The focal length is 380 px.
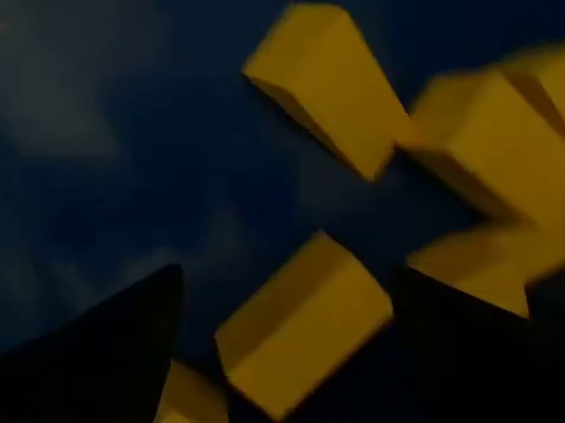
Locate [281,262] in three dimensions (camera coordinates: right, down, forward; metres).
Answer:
(-0.001, 0.021, 0.154)

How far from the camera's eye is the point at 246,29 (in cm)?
13.2

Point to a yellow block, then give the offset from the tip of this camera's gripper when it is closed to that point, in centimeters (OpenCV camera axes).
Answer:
[305,323], offset (0.6, 1.9, 1.9)

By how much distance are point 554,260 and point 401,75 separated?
9.2 cm

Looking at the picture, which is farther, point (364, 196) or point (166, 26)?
point (364, 196)

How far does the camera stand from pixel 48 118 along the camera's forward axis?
121 mm

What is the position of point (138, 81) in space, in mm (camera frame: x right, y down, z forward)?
(-49, -45, 126)

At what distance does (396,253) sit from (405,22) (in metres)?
0.091

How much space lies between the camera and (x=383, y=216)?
0.536 feet

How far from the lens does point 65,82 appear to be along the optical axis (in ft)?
0.393

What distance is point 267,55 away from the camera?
5.12 inches

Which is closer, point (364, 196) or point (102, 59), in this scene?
point (102, 59)

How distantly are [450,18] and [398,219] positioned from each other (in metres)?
0.080

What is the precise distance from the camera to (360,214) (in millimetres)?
160

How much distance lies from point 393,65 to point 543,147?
2.29 inches

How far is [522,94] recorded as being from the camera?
0.441 feet

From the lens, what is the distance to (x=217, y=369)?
15.7 cm
